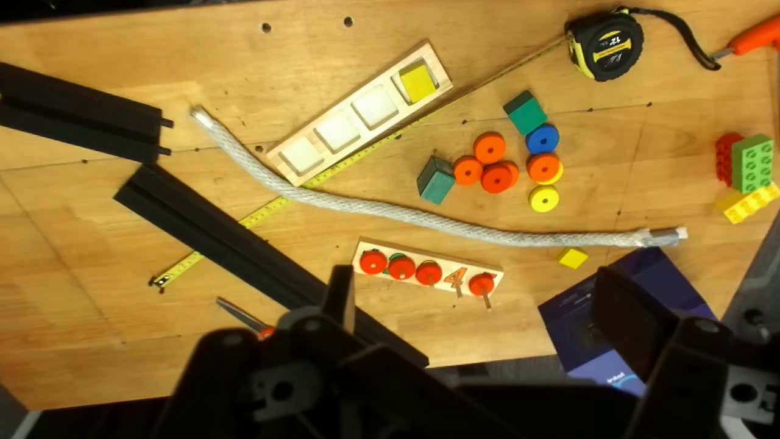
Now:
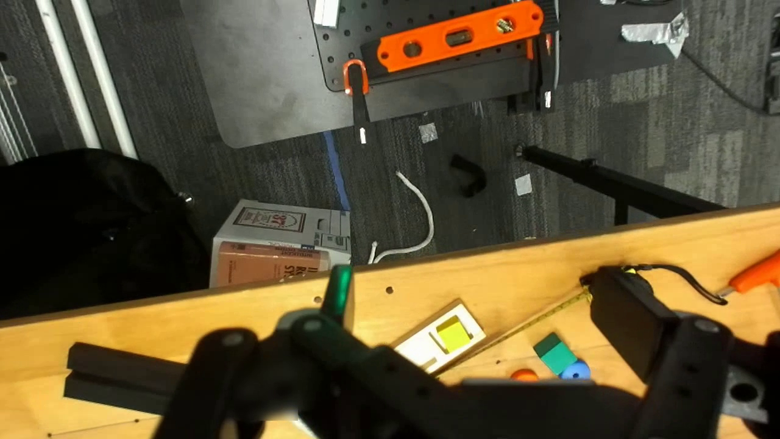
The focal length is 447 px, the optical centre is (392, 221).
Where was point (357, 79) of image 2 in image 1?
out of view
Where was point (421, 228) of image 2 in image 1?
hidden
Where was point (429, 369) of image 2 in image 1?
[389, 122]
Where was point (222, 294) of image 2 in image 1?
[154, 11]
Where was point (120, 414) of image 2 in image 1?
[65, 151]
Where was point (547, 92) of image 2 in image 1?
out of view
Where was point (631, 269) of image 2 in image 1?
[625, 10]
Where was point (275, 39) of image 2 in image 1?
out of view
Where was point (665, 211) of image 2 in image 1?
out of view
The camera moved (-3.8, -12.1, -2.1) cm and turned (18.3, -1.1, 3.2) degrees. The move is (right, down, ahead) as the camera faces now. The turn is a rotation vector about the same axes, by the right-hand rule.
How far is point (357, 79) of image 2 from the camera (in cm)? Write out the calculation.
In image 1: out of view, so can't triangulate
Estimated depth ≈ 55.6 cm
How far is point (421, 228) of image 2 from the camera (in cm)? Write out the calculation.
In image 1: hidden, so can't triangulate
Estimated depth ≈ 142.4 cm
